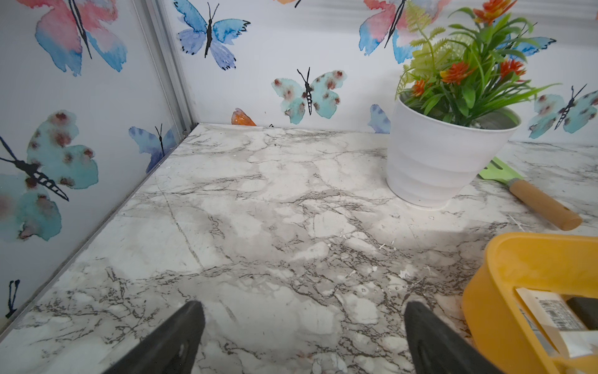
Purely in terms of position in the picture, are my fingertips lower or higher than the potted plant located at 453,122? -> lower
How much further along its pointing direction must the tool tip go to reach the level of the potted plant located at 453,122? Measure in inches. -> 6.7
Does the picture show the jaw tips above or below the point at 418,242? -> below
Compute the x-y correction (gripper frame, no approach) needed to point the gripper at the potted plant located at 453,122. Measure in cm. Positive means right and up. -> (+16.3, +4.8)
